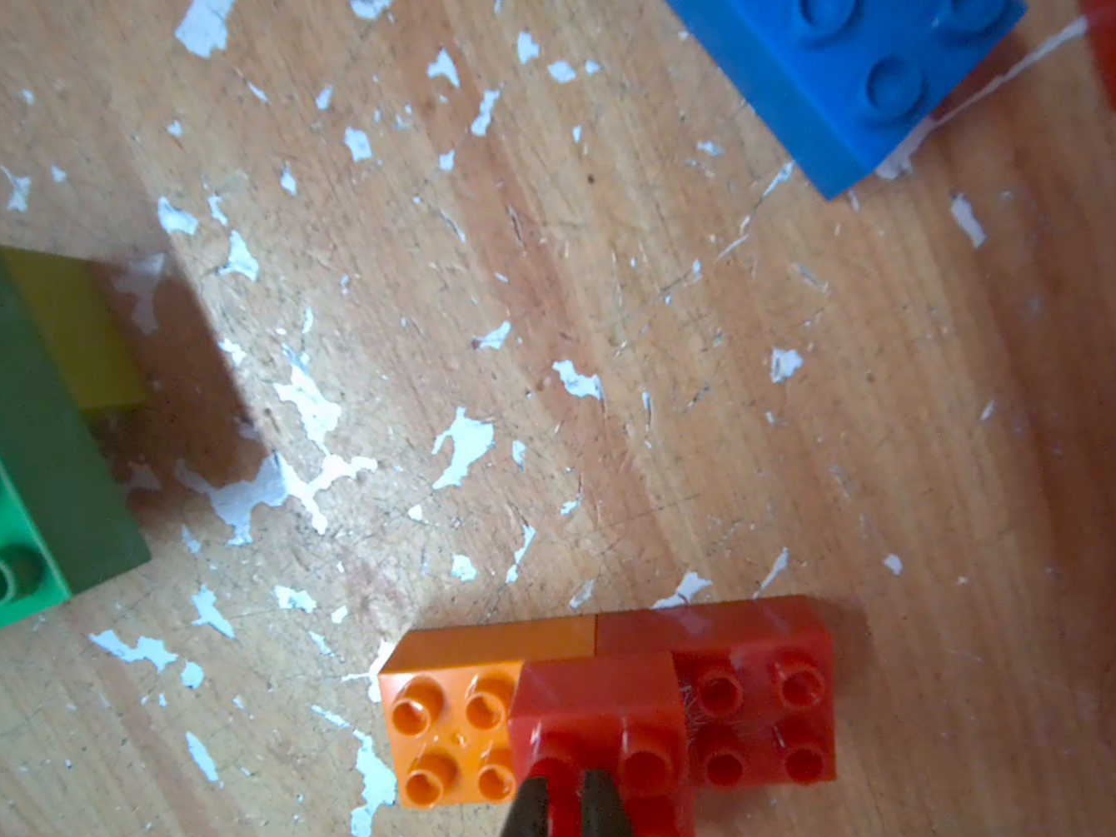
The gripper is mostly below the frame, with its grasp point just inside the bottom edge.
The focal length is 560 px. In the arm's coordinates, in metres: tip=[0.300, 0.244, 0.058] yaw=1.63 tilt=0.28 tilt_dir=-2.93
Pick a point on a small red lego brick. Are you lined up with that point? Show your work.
Small red lego brick: pixel (754, 650)
Spot straight below the gripper: (572, 808)
Error right in the picture ≈ 0.037 m
Error up in the picture ≈ 0.015 m
Picture right, in the arm's axes = (cos(yaw), sin(yaw)) = (cos(1.63), sin(1.63)) = (-0.059, 0.998)
Picture up, in the arm's axes = (-sin(yaw), cos(yaw)) = (-0.998, -0.059)
Move = error right * picture right + error up * picture up = 0.037 * (-0.059, 0.998) + 0.015 * (-0.998, -0.059) = (-0.017, 0.036) m
Goal = tip + move = (0.300, 0.244) + (-0.017, 0.036) = (0.283, 0.280) m
Distance to move = sqrt((-0.017)^2 + 0.036^2) = 0.040 m
Lined up (within 0.02 m)? 0.040 >= 0.02, so no
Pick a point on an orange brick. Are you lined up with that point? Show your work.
Orange brick: pixel (448, 678)
Spot straight below the gripper: (572, 808)
Error right in the picture ≈ -0.028 m
Error up in the picture ≈ 0.007 m
Picture right, in the arm's axes = (cos(yaw), sin(yaw)) = (cos(1.63), sin(1.63)) = (-0.059, 0.998)
Picture up, in the arm's axes = (-sin(yaw), cos(yaw)) = (-0.998, -0.059)
Move = error right * picture right + error up * picture up = -0.028 * (-0.059, 0.998) + 0.007 * (-0.998, -0.059) = (-0.005, -0.028) m
Goal = tip + move = (0.300, 0.244) + (-0.005, -0.028) = (0.295, 0.216) m
Distance to move = sqrt((-0.005)^2 + (-0.028)^2) = 0.028 m
Lined up (within 0.02 m)? 0.028 >= 0.02, so no
